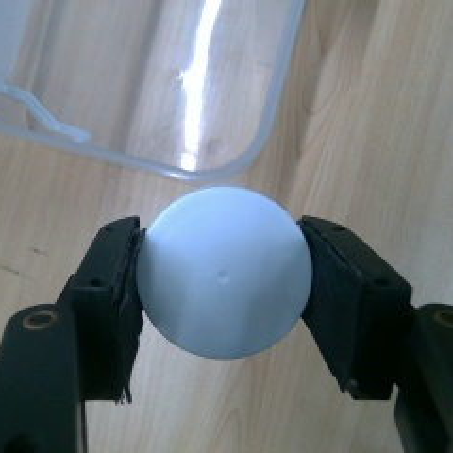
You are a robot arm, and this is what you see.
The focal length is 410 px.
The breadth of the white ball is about 1.5 inches.
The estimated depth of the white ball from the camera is 3.4 inches.
